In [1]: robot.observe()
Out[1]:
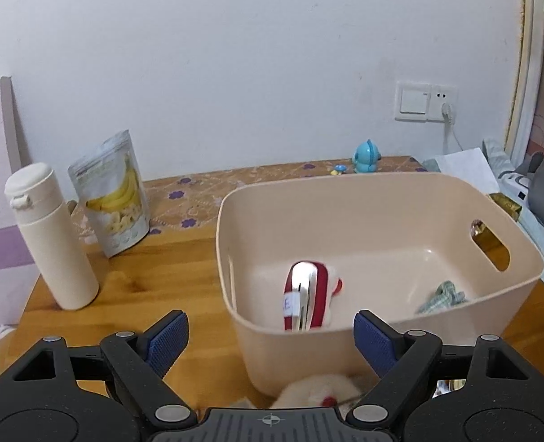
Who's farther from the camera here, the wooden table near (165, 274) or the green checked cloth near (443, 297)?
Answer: wooden table
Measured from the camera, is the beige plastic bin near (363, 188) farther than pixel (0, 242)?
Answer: No
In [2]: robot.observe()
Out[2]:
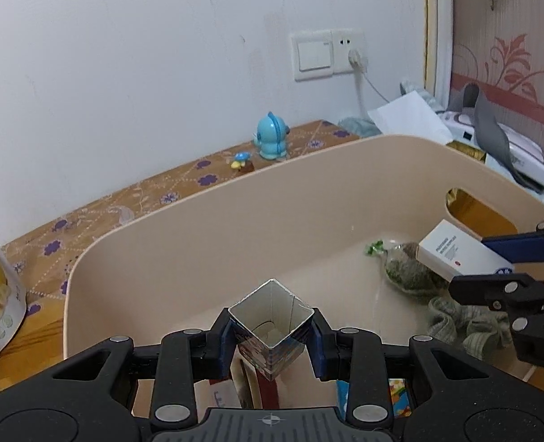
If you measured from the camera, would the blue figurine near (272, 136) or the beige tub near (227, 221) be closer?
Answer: beige tub
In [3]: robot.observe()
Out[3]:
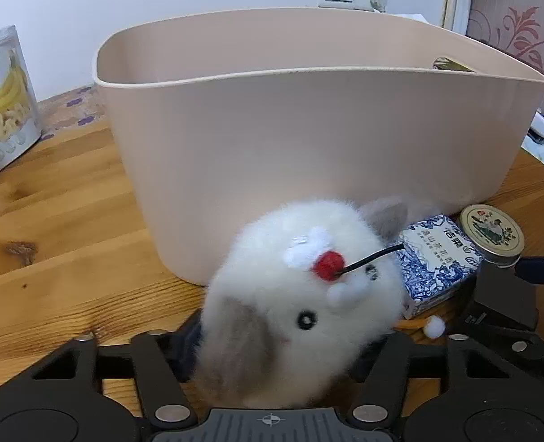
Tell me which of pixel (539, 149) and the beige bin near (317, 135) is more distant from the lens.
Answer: pixel (539, 149)
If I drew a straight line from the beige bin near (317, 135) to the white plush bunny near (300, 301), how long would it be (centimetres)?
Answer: 5.9
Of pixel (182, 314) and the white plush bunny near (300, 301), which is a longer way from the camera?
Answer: pixel (182, 314)
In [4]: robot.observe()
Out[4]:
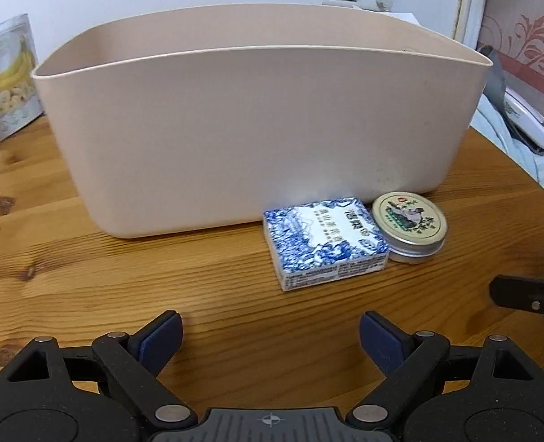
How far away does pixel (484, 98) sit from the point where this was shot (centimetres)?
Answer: 42.8
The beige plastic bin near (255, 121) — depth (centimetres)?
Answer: 15.3
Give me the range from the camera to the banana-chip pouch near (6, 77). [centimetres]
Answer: 30.0
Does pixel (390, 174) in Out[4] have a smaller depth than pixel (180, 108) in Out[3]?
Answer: No
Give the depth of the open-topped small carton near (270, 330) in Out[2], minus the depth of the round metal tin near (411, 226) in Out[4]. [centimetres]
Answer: -5.7
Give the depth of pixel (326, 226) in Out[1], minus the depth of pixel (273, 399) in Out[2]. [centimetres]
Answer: 20.6
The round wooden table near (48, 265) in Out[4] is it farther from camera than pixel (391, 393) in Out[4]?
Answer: Yes
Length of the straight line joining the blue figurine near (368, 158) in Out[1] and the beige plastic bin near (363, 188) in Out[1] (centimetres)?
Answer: 25.4
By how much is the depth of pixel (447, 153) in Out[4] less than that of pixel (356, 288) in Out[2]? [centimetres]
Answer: 7.8
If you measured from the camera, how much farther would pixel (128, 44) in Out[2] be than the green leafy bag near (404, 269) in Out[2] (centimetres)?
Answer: 12.7
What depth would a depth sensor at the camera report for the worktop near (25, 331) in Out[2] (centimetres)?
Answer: 28.0
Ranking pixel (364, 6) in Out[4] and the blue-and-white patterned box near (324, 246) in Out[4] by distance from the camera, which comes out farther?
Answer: pixel (364, 6) in Out[4]
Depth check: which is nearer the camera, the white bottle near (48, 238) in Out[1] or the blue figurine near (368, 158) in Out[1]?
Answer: white bottle
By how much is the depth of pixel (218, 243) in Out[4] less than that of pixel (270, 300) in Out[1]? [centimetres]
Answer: 16.6
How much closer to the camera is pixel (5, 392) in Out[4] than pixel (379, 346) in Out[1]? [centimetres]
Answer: 5.9
